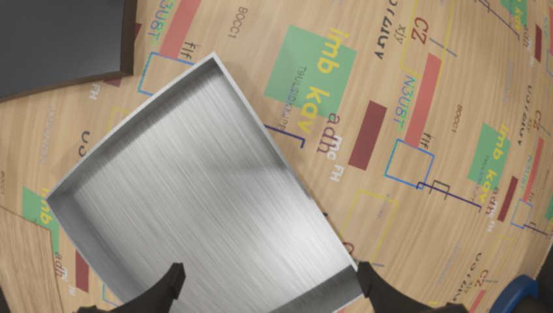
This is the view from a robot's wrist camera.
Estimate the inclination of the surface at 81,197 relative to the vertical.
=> 90 degrees
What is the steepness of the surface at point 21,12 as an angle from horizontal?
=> 0 degrees
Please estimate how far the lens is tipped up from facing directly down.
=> 9 degrees
